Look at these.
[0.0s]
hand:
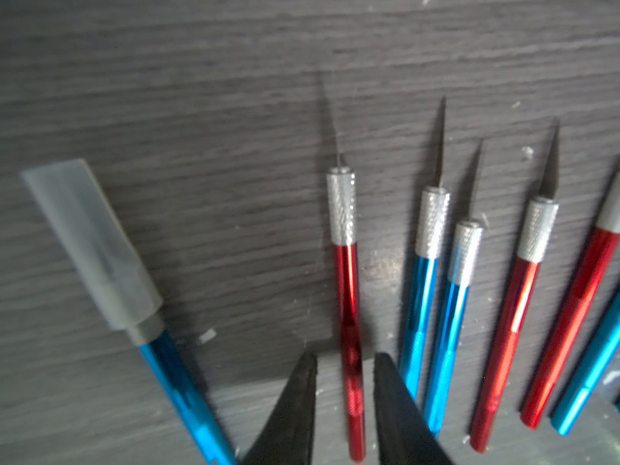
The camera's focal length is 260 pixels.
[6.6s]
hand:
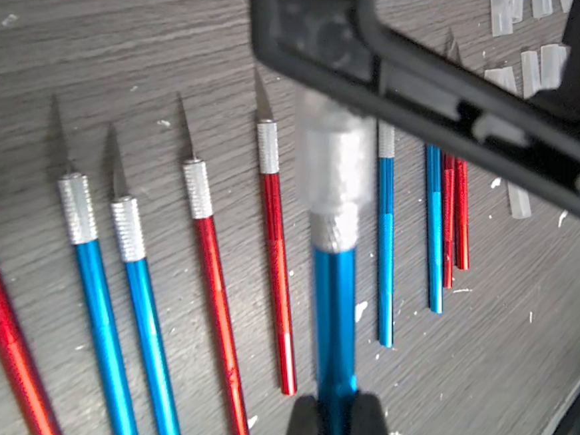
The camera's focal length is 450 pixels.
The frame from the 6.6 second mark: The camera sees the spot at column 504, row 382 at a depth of 322mm.
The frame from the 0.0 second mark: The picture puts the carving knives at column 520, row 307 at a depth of 88mm.
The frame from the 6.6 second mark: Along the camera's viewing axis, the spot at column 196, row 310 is 181mm out.
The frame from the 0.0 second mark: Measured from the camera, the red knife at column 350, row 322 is 85mm away.
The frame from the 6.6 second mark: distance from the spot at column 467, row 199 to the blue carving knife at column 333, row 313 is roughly 203mm
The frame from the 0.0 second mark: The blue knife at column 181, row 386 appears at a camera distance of 89mm.
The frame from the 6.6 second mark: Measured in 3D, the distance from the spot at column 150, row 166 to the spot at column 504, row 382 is 289mm.
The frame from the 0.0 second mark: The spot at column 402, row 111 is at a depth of 69mm.
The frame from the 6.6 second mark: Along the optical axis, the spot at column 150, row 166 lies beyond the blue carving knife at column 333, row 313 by 78mm.
